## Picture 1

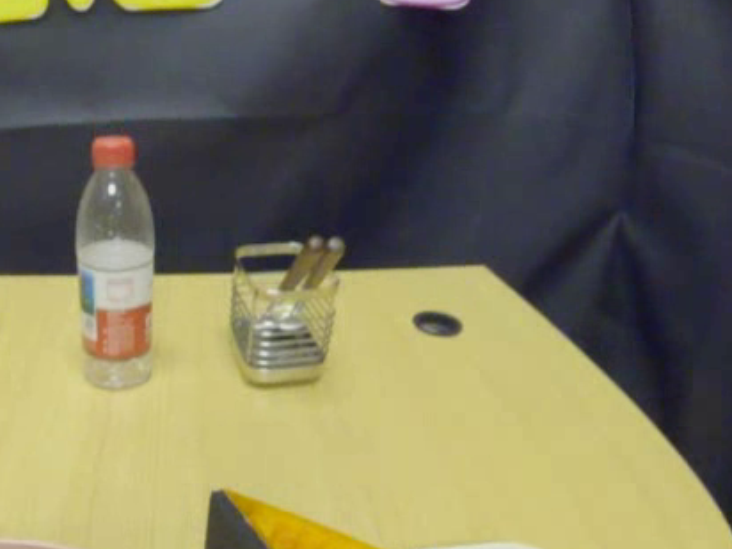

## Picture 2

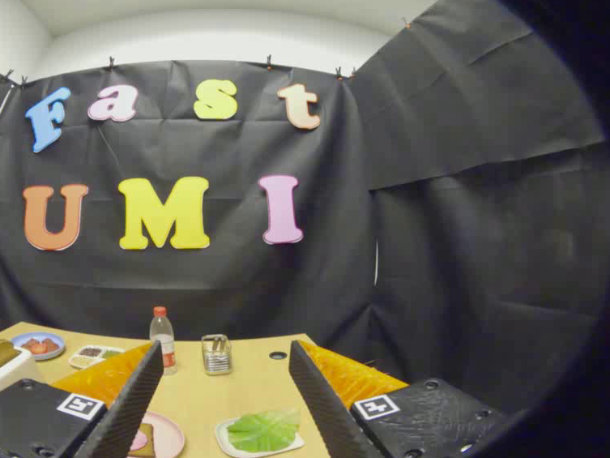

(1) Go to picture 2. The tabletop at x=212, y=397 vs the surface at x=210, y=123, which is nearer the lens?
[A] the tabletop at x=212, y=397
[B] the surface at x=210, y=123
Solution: A
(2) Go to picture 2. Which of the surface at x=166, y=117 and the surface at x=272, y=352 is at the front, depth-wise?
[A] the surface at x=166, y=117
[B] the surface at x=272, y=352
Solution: B
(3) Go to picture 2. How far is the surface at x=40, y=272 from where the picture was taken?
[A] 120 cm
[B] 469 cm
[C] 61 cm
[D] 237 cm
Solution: C
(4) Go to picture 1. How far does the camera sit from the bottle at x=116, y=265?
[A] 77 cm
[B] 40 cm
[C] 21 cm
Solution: B
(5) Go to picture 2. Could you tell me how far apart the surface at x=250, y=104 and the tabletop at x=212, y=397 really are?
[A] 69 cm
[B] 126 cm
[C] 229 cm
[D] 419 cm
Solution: B
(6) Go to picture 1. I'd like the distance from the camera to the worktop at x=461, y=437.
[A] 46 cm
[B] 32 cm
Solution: A
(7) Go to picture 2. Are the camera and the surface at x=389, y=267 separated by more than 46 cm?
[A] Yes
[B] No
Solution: A
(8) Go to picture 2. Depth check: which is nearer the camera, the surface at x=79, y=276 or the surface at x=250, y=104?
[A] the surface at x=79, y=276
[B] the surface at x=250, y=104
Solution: A
